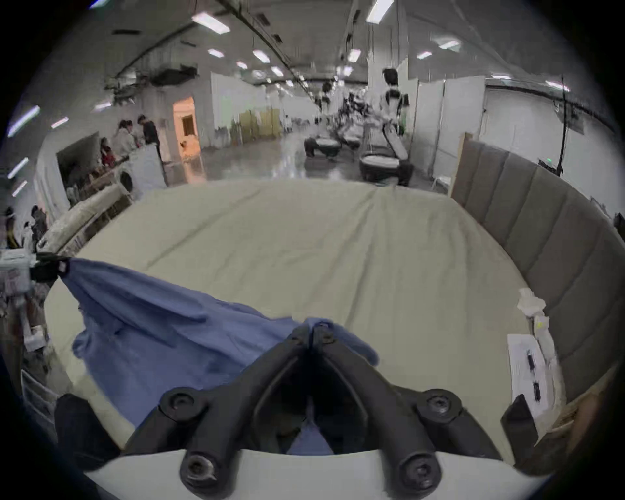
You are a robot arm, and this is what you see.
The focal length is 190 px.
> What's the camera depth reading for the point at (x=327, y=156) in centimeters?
328cm.
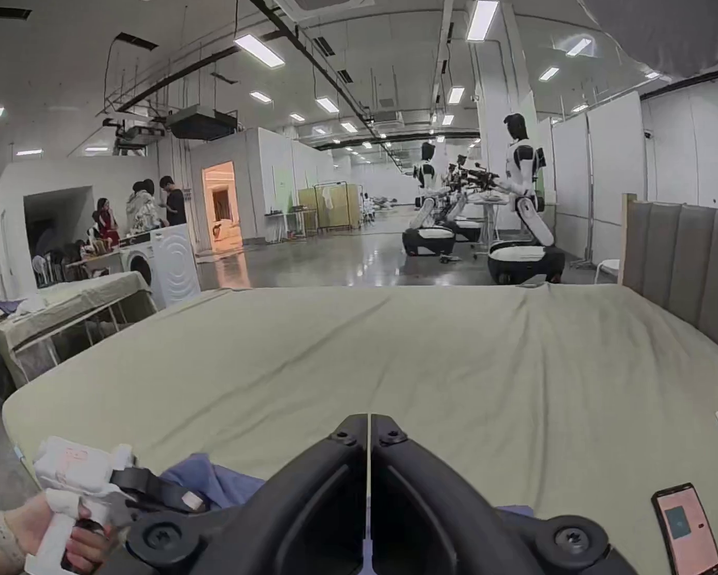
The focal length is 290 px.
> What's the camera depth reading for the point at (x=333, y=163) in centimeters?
772cm.
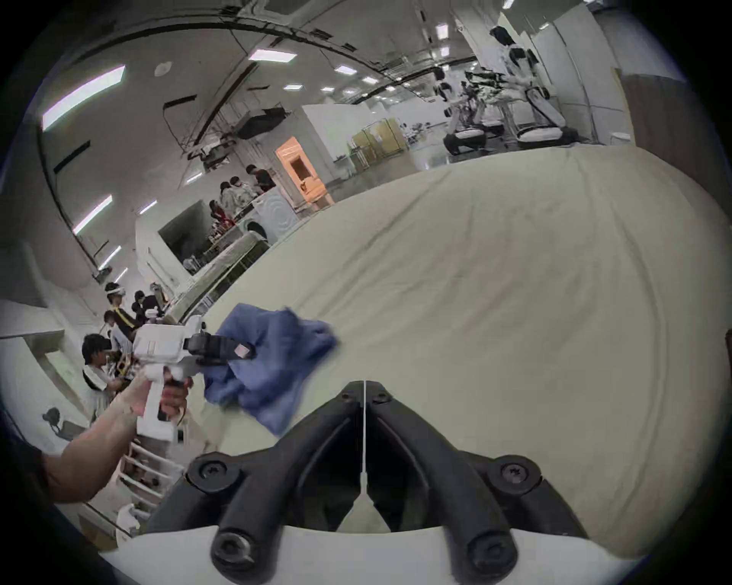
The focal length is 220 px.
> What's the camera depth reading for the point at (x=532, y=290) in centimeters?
20cm.
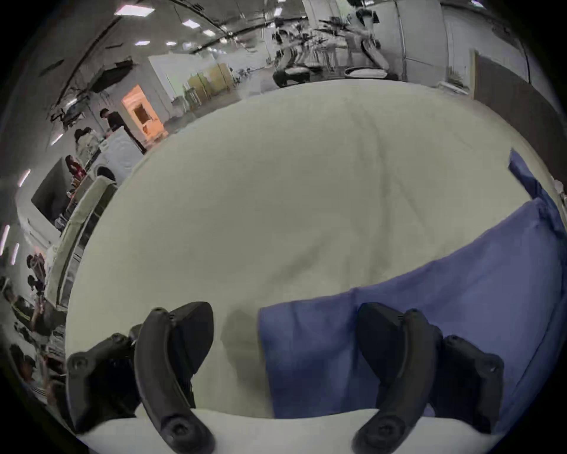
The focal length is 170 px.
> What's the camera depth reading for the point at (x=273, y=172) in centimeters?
18cm.
